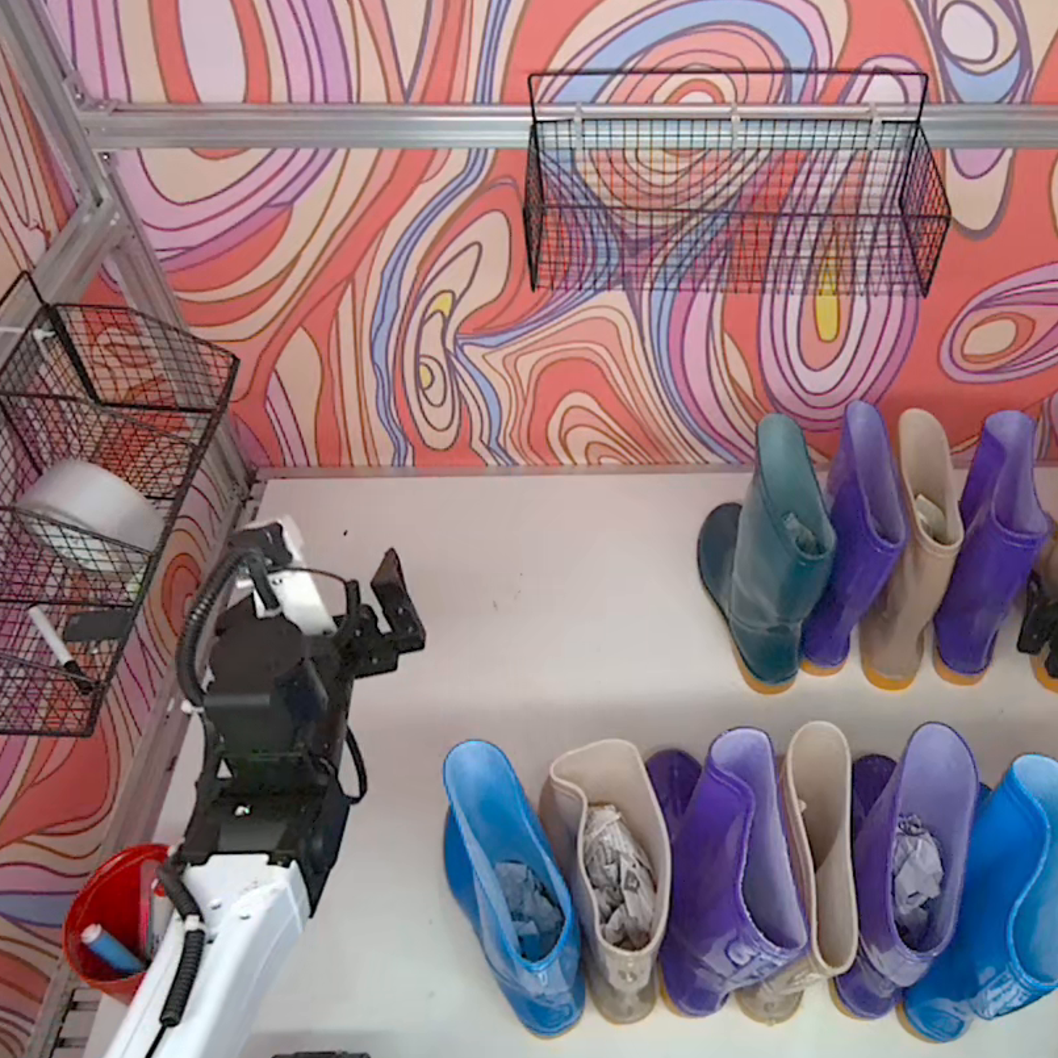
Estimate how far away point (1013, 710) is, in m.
1.02
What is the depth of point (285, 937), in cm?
54.9
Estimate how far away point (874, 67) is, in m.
0.90
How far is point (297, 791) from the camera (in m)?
0.62
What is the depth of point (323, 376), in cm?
115.2
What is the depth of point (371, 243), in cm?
102.9
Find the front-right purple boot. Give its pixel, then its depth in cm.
(912, 815), 75.4 cm
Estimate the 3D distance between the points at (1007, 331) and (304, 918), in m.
0.95
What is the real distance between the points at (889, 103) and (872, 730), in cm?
60.7
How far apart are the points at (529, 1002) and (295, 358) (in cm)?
76.2
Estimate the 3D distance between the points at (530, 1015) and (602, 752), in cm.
26.0
